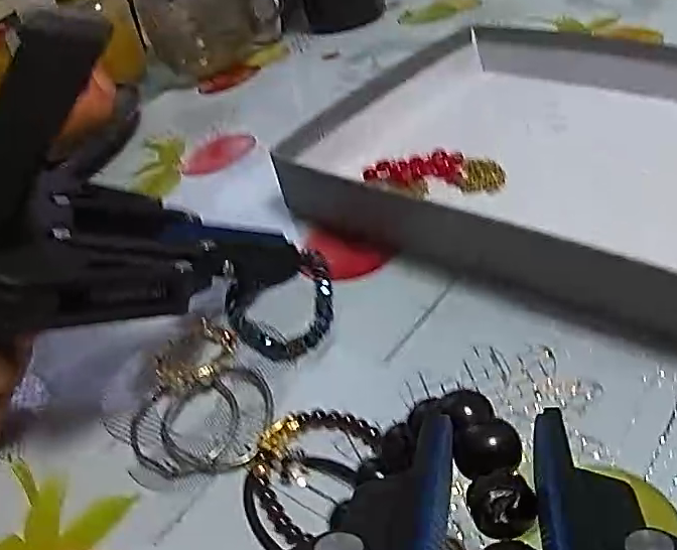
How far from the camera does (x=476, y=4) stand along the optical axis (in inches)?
21.55

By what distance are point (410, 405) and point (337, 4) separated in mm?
449

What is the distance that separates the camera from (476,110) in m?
0.37

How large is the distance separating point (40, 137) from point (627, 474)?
0.711 feet

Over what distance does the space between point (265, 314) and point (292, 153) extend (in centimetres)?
9.6

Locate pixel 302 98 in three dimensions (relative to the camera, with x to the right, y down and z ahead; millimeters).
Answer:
(-31, -133, 459)

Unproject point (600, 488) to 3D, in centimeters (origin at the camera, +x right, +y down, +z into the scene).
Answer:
(3.9, 3.4, 8.6)

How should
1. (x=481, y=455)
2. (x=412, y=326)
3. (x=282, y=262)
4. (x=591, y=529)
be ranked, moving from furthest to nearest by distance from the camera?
(x=282, y=262) > (x=412, y=326) > (x=481, y=455) > (x=591, y=529)

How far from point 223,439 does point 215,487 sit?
2.1 cm

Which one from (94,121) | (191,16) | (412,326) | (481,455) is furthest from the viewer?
(191,16)

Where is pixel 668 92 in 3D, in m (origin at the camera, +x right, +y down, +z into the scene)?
(0.190, -0.111, 0.318)

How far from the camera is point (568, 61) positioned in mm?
358

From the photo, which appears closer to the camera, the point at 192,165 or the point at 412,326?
the point at 412,326

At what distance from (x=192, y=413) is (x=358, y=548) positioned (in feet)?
0.57

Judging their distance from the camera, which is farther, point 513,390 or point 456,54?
point 456,54

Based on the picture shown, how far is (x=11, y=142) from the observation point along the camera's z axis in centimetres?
18.4

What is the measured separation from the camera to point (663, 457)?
16.9cm

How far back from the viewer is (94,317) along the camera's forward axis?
20.9 centimetres

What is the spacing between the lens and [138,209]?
0.28 m

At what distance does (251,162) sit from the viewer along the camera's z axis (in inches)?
15.59

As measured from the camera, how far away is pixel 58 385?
0.917 feet

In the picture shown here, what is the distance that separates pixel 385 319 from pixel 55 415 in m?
0.16
